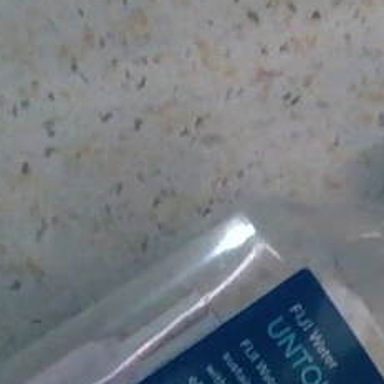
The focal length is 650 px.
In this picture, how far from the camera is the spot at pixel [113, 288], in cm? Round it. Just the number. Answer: 15
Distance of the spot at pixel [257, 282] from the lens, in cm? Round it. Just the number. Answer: 10
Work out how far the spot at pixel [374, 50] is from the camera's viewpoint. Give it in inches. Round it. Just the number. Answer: 6
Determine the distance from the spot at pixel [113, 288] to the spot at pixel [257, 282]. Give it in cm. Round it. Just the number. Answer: 6
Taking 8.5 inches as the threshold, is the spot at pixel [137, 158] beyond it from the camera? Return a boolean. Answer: False
